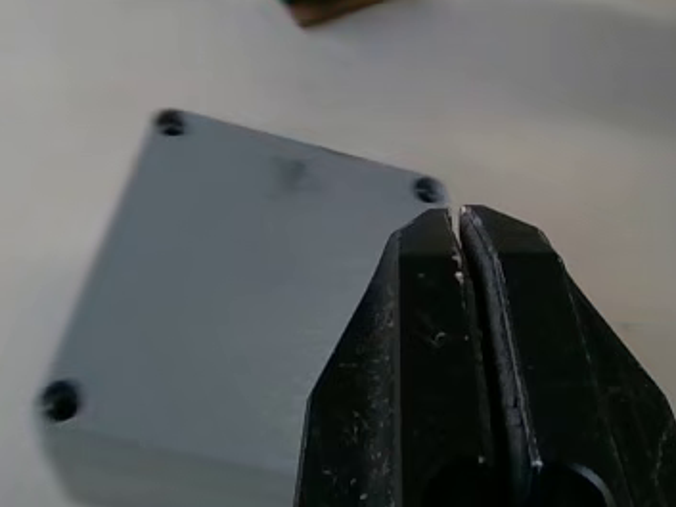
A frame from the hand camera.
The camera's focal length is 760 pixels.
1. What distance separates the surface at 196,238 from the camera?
The camera is separated from the surface at 196,238 by 16.2 centimetres.
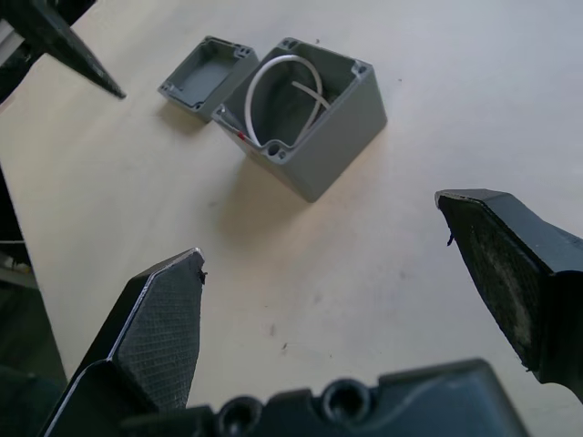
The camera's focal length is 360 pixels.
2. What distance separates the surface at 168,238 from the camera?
The camera is separated from the surface at 168,238 by 22.9 centimetres.
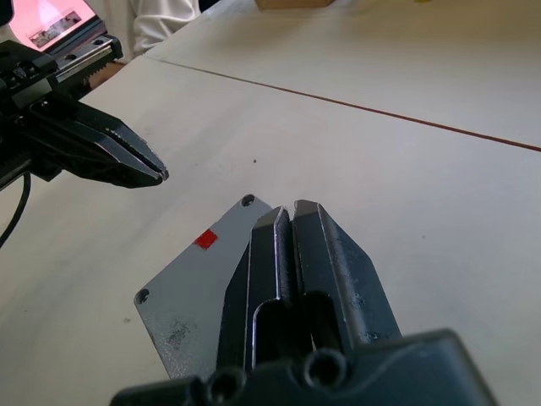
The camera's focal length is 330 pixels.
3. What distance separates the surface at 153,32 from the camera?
The camera is separated from the surface at 153,32 by 65.0 centimetres.
